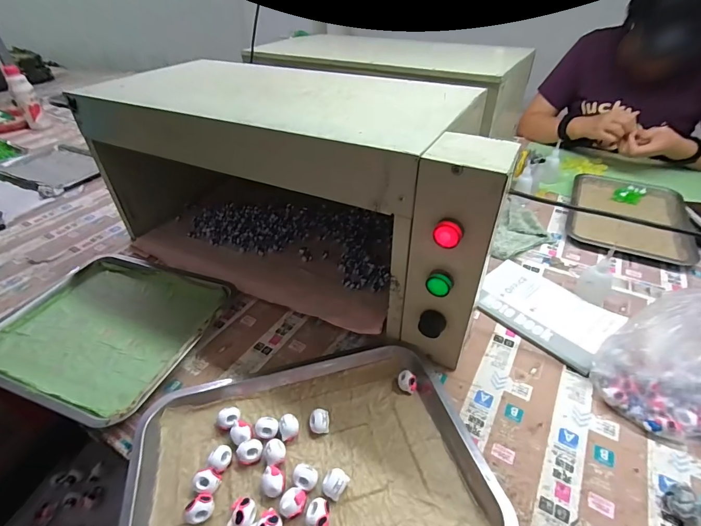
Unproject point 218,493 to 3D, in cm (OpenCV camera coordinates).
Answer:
(-13.2, 23.1, 37.1)

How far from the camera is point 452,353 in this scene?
0.460 m

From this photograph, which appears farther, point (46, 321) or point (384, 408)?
point (46, 321)

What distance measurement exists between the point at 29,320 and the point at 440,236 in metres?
0.623

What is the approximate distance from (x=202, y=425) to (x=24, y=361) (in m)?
0.287

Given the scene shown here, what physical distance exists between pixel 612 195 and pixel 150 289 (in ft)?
3.090

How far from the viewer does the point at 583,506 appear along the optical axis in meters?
0.367

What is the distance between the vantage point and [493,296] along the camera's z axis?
22.79 inches

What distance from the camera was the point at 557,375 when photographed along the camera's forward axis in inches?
18.92

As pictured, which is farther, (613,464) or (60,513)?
(60,513)

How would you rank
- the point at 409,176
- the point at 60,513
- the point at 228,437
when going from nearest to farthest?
the point at 409,176 < the point at 228,437 < the point at 60,513

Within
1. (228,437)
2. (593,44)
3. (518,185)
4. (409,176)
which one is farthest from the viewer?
(593,44)

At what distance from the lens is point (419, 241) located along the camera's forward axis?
401 millimetres

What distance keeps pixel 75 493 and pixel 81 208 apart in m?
0.594

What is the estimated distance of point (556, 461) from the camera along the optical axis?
399 mm

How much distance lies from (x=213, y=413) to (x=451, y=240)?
13.16 inches

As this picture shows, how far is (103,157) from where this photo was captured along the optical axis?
0.632m

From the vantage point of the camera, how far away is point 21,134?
1.275 m

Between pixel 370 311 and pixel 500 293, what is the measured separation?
0.695 feet

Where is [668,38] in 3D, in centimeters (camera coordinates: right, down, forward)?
(63.0, -44.5, 73.5)

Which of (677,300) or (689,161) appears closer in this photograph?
(677,300)

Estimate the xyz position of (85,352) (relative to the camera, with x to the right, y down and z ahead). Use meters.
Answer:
(-0.373, 0.126, 0.523)

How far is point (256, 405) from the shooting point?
0.443 metres
